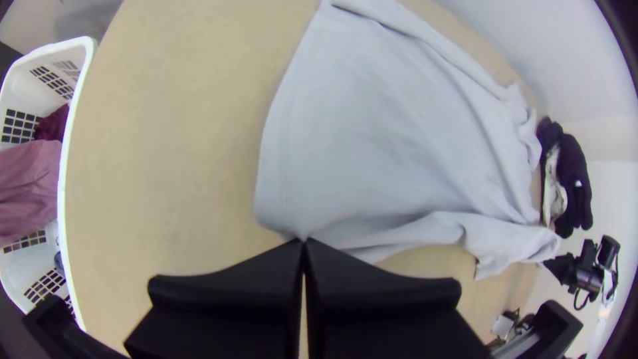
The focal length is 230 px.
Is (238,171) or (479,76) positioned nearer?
(238,171)

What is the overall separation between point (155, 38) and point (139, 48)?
0.080 ft

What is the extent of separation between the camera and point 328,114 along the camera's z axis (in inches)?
9.97

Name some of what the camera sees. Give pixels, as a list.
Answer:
- laundry basket (64, 180)

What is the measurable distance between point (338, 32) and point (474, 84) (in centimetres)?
27.5

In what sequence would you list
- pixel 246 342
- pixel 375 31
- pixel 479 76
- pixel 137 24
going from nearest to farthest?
pixel 246 342 → pixel 137 24 → pixel 375 31 → pixel 479 76

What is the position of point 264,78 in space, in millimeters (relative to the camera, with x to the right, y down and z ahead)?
(-41, -114, 227)

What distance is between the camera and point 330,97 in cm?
25.3

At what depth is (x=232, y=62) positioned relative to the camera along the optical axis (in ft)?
0.72

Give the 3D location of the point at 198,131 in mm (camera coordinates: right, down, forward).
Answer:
(-108, -53, 215)

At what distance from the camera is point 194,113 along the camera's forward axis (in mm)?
213

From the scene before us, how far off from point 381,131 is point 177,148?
238mm

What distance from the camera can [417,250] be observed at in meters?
0.28

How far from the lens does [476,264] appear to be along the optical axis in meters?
0.32

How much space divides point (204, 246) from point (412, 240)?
0.27 m

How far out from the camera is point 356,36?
25.6 centimetres

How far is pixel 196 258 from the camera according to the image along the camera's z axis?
0.22 metres

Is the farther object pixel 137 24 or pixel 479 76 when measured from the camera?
pixel 479 76
